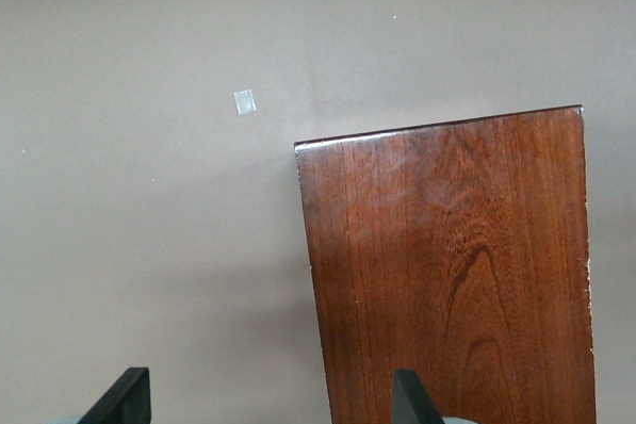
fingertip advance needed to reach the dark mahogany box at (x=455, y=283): 21.4 centimetres
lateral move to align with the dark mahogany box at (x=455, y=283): 15.4 centimetres to the right
